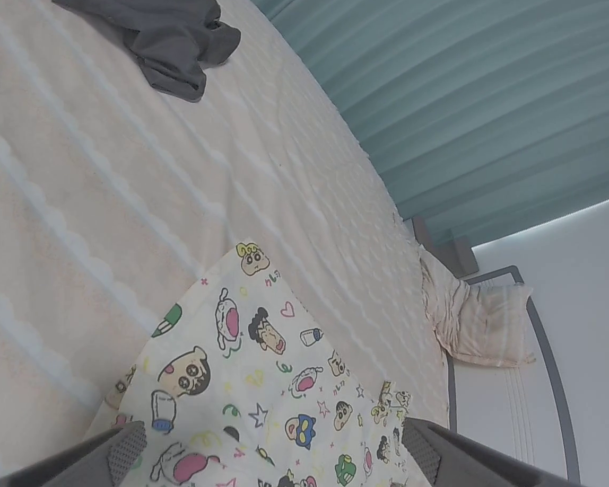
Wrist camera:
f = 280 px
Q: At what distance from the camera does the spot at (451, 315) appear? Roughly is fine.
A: 1.10m
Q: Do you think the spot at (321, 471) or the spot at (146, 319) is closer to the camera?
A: The spot at (146, 319)
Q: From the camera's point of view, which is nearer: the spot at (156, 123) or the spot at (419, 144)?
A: The spot at (156, 123)
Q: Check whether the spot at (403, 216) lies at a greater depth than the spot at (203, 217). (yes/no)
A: Yes
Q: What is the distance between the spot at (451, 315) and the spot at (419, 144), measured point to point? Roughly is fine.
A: 0.88m
